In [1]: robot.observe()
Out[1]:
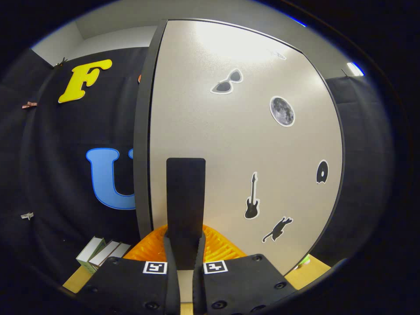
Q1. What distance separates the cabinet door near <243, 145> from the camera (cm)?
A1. 14.4

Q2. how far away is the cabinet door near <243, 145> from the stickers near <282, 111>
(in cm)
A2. 7.9

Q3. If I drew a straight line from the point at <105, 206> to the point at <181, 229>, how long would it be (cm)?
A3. 46.9

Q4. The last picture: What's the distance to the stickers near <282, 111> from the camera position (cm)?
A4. 15.5

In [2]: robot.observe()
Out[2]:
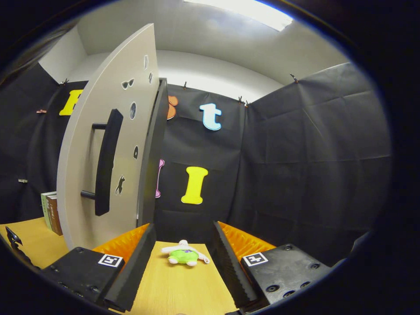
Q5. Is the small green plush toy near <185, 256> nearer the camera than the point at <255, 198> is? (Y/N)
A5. Y.

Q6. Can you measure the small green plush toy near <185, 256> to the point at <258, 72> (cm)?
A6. 177.9

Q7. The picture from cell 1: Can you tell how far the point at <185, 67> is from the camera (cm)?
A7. 13.4

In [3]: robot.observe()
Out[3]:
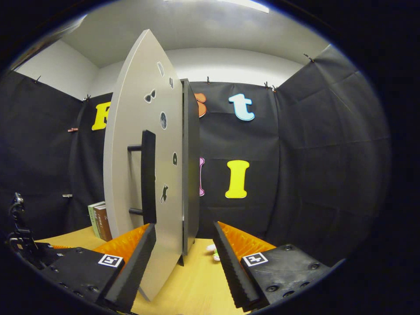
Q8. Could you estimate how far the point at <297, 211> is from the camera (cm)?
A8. 59.2

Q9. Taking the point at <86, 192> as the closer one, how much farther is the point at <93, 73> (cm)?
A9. 12.5

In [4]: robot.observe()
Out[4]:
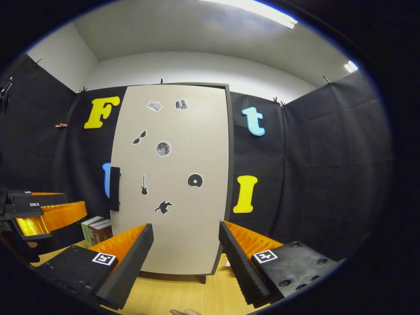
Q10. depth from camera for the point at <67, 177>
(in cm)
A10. 56.6

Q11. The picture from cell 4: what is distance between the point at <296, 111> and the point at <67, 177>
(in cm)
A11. 158.2

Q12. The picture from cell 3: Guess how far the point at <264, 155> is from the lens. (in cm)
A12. 77.7

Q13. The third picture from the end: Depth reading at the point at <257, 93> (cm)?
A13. 111.5

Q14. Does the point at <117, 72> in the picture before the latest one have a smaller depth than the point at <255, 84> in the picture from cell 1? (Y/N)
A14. N.

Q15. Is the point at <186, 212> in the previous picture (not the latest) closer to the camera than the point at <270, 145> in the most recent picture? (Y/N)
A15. Y.

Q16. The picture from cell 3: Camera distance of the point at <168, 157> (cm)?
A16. 27.8

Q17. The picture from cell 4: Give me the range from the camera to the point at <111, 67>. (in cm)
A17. 85.1

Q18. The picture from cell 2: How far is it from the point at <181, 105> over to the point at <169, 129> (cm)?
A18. 20.2

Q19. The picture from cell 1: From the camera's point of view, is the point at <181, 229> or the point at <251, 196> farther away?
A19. point at <251, 196>

